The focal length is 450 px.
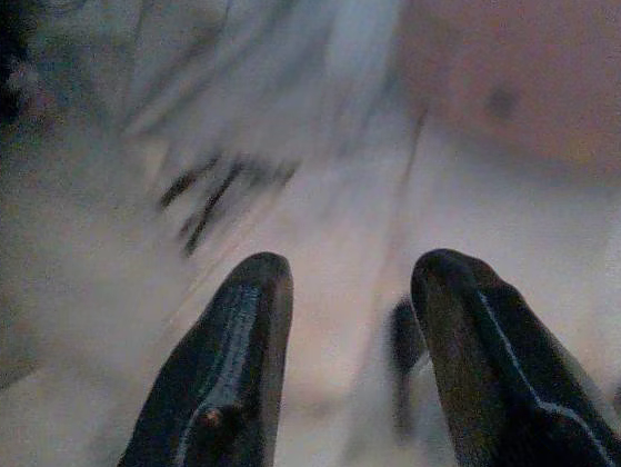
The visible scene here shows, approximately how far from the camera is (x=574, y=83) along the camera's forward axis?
1.288ft

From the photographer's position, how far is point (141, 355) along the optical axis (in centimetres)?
66.6

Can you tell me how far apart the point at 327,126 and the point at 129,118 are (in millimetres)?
302

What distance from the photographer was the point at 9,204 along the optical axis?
2.672 ft

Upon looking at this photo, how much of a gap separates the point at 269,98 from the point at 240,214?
0.17 meters

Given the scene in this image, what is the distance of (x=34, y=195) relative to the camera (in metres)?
0.78

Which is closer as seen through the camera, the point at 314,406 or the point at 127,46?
the point at 314,406

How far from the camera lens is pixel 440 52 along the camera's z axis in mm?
450

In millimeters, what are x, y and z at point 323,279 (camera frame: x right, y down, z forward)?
(19, 63, 621)

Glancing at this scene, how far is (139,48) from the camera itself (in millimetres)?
690

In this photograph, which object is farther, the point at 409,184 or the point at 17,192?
the point at 17,192

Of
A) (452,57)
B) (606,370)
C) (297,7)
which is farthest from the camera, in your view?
(297,7)

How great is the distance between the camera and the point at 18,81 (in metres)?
0.73

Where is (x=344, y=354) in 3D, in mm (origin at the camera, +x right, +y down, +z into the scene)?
(47, 163, 609)

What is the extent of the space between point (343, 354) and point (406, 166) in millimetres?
268

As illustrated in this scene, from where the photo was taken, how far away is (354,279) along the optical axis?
61.4 centimetres

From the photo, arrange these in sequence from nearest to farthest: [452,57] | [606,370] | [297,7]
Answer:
[452,57]
[606,370]
[297,7]

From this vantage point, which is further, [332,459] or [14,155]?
[14,155]

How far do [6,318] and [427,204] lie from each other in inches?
29.34

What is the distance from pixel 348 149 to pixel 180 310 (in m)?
0.33

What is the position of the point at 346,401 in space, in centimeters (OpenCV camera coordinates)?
(4.8, 22.7, 60.5)

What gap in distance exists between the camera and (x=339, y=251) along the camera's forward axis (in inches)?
24.41

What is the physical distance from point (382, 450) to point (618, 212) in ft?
1.44
